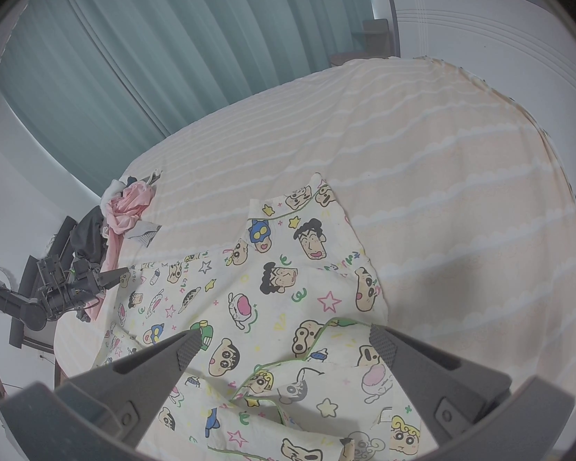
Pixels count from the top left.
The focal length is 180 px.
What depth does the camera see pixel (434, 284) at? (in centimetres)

Looks like 16.5 cm.

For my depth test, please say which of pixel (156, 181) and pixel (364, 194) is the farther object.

Looks like pixel (156, 181).

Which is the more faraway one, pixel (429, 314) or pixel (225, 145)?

My answer is pixel (225, 145).

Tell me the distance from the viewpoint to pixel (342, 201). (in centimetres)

27.4 cm from the camera.

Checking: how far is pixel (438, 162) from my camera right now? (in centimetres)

Estimated at 20.4 cm.

